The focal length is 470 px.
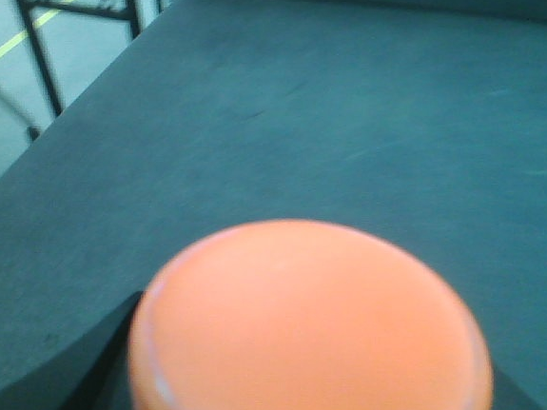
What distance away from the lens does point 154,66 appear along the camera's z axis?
496 millimetres

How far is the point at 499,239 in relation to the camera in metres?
0.329

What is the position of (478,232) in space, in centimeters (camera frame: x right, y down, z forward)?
(14.4, 1.9, 33.3)

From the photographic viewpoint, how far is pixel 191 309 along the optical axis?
0.287 ft

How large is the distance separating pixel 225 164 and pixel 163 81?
0.149 metres

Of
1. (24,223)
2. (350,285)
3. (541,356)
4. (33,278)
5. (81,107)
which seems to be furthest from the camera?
(81,107)

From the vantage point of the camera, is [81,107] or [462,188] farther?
[81,107]

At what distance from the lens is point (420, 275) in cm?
9.5

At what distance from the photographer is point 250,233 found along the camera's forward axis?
0.343ft

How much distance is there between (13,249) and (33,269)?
26 millimetres

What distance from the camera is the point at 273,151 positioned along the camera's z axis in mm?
392

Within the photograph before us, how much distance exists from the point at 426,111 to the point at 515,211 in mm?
134

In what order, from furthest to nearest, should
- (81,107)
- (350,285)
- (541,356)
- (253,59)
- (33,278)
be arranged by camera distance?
(253,59)
(81,107)
(33,278)
(541,356)
(350,285)

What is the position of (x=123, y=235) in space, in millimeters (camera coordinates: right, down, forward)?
(-103, 21, 326)

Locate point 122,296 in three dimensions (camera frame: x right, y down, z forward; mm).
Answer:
(-92, 56, 292)

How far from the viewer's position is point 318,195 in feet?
1.170

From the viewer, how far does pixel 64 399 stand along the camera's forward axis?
0.248 ft

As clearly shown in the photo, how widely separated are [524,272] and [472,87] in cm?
23.0

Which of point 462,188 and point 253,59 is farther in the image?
point 253,59

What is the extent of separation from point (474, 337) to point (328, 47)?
0.491 meters

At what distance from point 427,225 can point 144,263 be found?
197mm

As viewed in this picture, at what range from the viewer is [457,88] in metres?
0.468

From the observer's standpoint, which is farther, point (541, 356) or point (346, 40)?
point (346, 40)
